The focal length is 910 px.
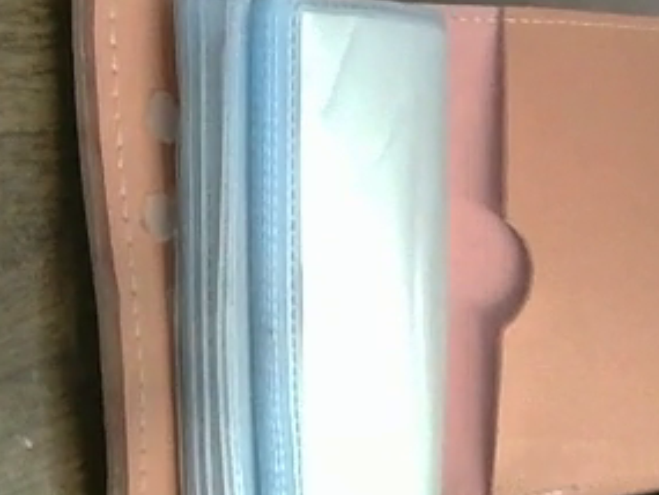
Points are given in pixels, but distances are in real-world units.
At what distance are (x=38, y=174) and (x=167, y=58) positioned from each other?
2.3 cm

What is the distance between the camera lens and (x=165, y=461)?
122mm

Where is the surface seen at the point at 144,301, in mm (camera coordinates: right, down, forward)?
(-24, 7, 117)

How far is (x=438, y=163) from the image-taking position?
0.163 meters

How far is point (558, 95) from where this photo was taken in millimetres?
180

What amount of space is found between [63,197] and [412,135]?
6.2 cm

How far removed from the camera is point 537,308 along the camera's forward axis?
0.599ft

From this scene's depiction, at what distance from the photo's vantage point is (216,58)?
11.7 centimetres

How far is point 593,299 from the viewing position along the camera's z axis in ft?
0.612

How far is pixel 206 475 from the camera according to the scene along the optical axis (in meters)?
0.123

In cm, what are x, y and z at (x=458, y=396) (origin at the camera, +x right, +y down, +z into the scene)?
(2.6, 3.0, 18.1)

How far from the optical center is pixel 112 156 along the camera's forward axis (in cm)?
11.1

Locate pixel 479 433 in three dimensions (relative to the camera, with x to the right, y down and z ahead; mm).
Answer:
(31, 38, 183)

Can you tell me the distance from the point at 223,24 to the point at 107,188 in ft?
0.084

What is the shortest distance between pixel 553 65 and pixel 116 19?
0.099 m

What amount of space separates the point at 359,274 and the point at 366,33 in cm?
3.6

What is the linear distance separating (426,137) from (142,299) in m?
0.063

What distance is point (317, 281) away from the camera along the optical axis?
0.130 metres
